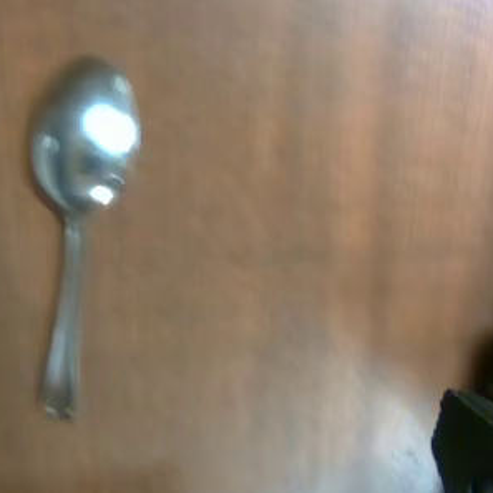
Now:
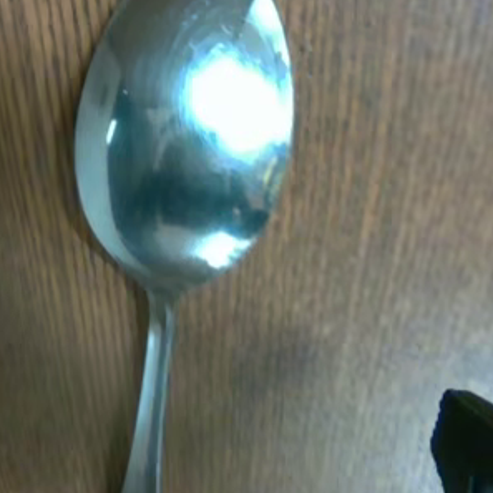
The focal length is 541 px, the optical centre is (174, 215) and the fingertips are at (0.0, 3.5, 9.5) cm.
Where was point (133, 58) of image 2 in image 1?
[61, 107]
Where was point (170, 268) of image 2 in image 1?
[79, 202]
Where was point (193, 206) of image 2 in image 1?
[89, 170]
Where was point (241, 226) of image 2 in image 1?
[113, 182]
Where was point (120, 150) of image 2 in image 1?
[54, 150]
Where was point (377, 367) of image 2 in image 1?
[188, 263]
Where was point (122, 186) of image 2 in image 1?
[54, 165]
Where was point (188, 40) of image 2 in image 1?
[86, 98]
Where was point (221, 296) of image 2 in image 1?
[106, 224]
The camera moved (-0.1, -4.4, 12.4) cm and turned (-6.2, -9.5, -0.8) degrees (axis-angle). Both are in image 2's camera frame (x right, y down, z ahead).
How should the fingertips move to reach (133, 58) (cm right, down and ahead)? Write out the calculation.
Match in image 1: (61, 107)
Lens distortion: small, but the parallax is too slight for a reliable depth
Depth ≈ 10.4 cm
Right of the camera = (x - centre x) × depth / focal length = (133 - 174) × 10.4 / 541 = -0.8 cm
Down from the camera = (y - centre y) × depth / focal length = (58 - 215) × 10.4 / 541 = -3.0 cm
From the fingertips = (right, down, depth) - fingertips = (-0.8, -3.0, 10.4) - (0.0, 3.5, 9.5) = (-0.8, -6.5, 0.9) cm
Would the fingertips close on that exact spot? no
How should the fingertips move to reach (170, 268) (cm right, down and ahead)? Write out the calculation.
Match in image 1: (79, 202)
Lens distortion: small
Corrected for the turn = (79, 202) rotated by (6.2, 9.5, 0.8) degrees = (170, 143)
Disparity in y = 143 - 268 = -125 px
Pixels from centre = 143 - 215 = -72 px
Depth = (focal length × move down - pixels from centre × move ahead) / disparity = (541 × (-4.4) - (-72) × 12.4) / (-125) = (-2380.4 - (-892.8)) / (-125) = -1487.6 / (-125) = 11.9 cm
Right of the camera = (x - centre x) × depth / focal length = (170 - 174) × 11.9 / 541 = -0.1 cm
Down from the camera = (y - centre y) × depth / focal length = (268 - 215) × 11.9 / 541 = 1.2 cm
From the fingertips = (right, down, depth) - fingertips = (-0.1, 1.2, 11.9) - (0.0, 3.5, 9.5) = (-0.1, -2.3, 2.4) cm
Would the fingertips close on that exact spot? no
